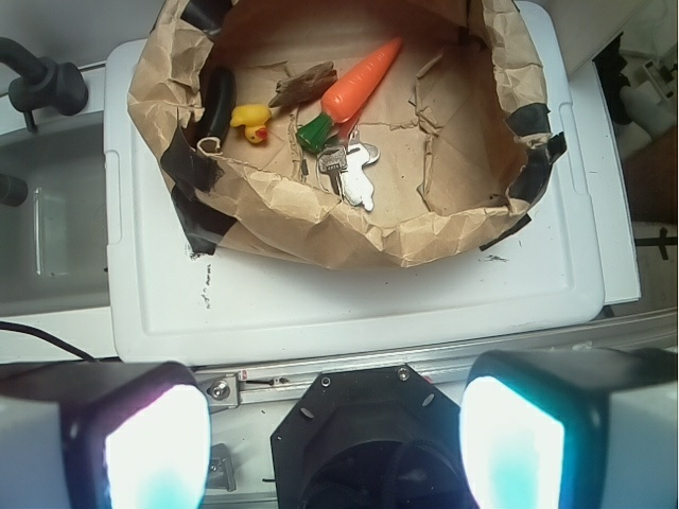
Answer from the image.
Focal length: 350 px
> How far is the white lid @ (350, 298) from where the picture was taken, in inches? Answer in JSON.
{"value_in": 11.1}
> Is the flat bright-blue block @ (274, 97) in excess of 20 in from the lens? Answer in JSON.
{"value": null}
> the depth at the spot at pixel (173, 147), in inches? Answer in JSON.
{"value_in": 7.0}
